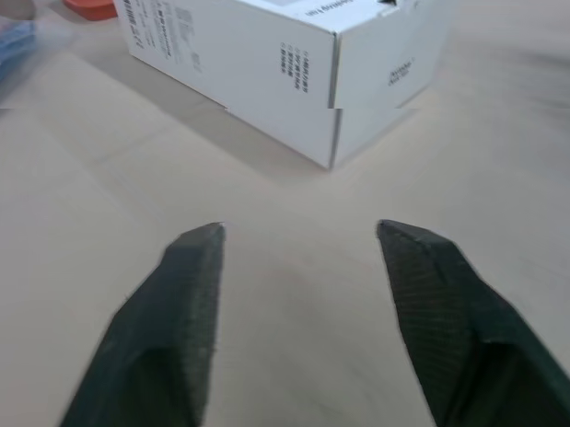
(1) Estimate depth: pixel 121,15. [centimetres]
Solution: 31.7 cm.
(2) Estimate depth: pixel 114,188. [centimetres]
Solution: 23.9 cm.
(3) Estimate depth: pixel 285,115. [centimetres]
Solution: 24.4 cm.
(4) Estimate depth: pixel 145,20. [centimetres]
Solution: 29.4 cm.
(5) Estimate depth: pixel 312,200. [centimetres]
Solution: 22.3 cm.
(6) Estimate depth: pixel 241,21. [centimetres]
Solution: 22.0 cm.
